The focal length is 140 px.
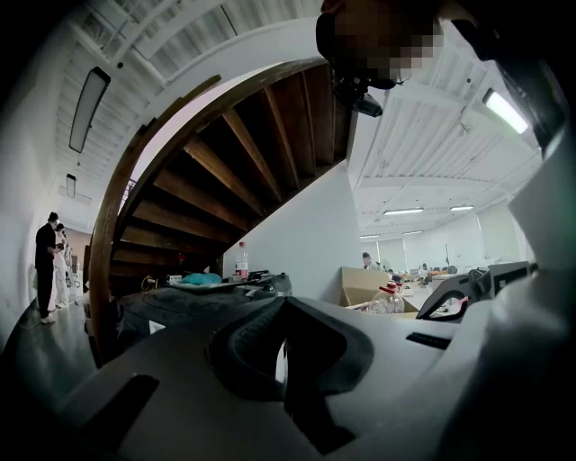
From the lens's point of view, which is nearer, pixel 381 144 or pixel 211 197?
pixel 211 197

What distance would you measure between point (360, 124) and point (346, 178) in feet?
2.385

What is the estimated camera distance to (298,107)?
766 millimetres

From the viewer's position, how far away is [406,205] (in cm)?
299.6

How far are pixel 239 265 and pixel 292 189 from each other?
1246 mm

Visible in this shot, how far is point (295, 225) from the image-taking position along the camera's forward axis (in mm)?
1583

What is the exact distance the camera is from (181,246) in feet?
3.855

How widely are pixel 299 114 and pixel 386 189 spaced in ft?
8.119

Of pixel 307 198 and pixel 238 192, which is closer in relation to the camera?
pixel 238 192

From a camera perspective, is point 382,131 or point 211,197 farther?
point 382,131

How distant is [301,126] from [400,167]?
1.998m

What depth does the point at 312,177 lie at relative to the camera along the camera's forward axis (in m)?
1.612

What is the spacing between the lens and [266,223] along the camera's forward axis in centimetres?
164.6

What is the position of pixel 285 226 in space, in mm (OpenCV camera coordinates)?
(17, -54, 1600)

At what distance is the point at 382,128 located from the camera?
1133 mm

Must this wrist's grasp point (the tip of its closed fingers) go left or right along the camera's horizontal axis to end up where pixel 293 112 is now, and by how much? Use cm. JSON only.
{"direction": "right", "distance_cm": 6.2}

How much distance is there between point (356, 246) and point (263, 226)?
1135mm

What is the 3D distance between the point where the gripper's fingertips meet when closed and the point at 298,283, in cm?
146.2

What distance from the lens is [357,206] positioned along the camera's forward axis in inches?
129.13

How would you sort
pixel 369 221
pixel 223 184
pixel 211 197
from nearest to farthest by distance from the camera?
pixel 223 184, pixel 211 197, pixel 369 221

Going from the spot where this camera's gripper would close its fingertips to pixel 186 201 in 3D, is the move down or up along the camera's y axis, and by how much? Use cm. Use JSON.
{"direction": "up", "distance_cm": 26.1}

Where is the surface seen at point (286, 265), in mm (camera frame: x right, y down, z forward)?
(27, 392, 1523)

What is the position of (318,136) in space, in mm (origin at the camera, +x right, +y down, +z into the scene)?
(336, -940, 1168)

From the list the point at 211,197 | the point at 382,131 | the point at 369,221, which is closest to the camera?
the point at 211,197

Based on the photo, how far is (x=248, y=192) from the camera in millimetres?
1268

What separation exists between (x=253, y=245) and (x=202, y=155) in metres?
1.144

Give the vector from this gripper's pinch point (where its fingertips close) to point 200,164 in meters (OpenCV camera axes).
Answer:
(-0.506, -0.449, 0.573)
